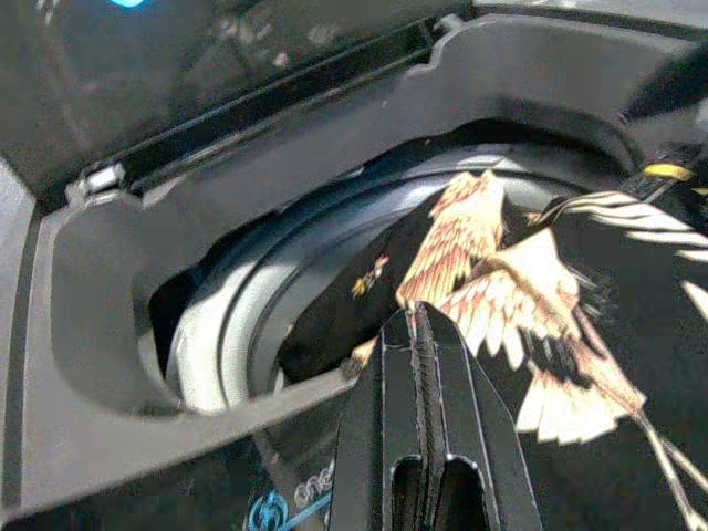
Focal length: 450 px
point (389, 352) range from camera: 3.4 inches
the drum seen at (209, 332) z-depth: 15.7 inches
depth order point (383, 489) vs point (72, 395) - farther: point (72, 395)
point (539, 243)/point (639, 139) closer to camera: point (539, 243)
